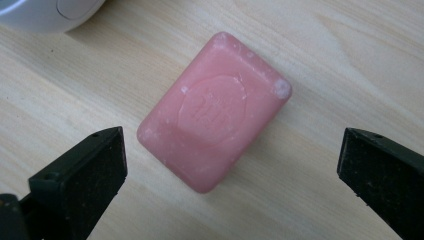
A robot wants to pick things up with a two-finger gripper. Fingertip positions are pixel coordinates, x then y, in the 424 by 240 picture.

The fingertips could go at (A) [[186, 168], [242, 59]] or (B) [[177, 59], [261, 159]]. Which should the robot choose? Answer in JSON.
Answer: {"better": "B", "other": "too_narrow"}

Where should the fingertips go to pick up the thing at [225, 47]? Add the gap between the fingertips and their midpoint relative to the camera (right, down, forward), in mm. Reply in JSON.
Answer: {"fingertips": [[167, 75], [262, 154]], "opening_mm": 75, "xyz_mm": [2, -3, 132]}

